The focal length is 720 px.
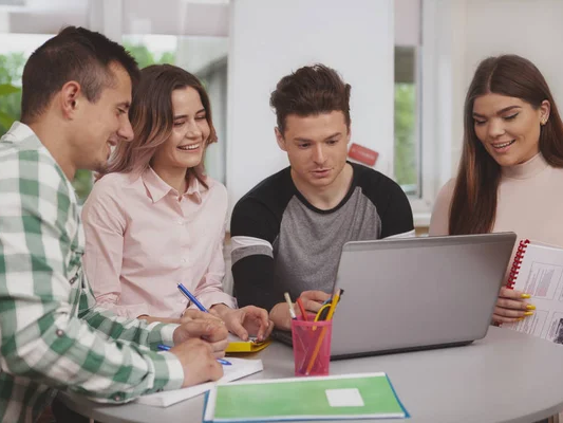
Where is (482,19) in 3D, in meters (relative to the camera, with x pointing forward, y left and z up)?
(3.41, -0.95, 0.91)

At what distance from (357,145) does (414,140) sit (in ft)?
1.43

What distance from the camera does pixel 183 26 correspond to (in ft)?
10.7

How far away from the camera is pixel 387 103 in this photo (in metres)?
3.36

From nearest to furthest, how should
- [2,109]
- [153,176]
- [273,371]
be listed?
1. [273,371]
2. [153,176]
3. [2,109]

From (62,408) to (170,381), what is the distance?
0.57 meters

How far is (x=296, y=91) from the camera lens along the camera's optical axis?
198 cm

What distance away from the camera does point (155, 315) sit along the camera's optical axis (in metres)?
1.97

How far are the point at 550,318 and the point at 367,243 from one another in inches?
29.3

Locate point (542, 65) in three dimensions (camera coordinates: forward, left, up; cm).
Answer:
(337, -123, 69)

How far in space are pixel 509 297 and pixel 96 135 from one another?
107 centimetres

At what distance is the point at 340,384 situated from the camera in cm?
119

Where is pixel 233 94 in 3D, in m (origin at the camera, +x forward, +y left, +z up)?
(3.23, 0.21, 0.52)

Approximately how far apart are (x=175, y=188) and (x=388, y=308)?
904 millimetres

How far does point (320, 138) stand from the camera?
192 centimetres

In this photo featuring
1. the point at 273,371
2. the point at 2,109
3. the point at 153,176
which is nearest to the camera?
the point at 273,371

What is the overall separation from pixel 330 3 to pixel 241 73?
1.72ft

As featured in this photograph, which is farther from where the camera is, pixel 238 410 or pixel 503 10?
pixel 503 10

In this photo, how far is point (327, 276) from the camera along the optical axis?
2.02m

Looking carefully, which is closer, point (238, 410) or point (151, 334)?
point (238, 410)

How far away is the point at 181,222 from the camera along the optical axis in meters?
2.03

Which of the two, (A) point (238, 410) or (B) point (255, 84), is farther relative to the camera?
(B) point (255, 84)

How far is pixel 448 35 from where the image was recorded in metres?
3.44
